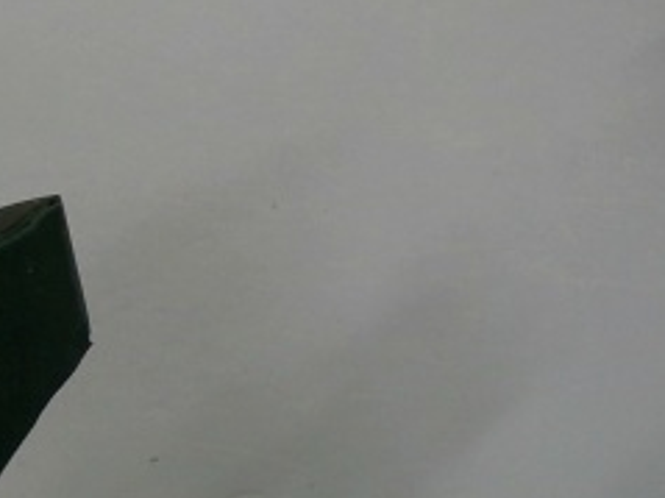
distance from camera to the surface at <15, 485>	5.7 inches.
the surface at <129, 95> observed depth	8.6 inches.
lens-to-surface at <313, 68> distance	9.1 inches.
